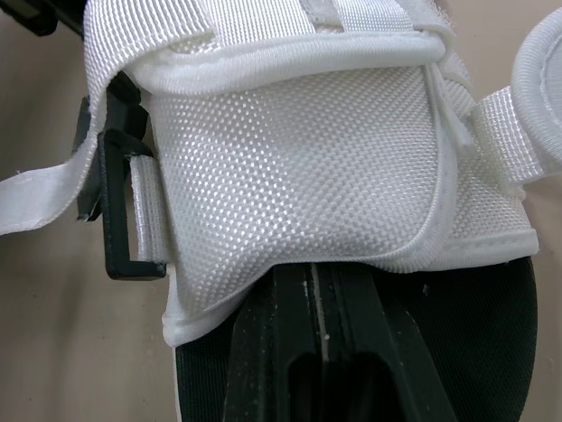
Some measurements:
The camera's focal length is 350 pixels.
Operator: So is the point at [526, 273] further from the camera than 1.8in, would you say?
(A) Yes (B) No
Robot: A
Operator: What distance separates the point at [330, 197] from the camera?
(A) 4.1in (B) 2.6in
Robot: B
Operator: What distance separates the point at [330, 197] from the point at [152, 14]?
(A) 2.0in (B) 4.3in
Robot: A
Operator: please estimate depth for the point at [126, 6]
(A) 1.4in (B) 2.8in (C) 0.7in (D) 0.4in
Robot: B
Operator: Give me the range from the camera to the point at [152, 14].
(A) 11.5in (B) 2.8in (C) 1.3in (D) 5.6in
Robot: B
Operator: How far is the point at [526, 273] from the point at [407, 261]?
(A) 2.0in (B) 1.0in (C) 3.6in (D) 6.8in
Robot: A
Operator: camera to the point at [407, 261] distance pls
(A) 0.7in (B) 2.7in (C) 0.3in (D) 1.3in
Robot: B
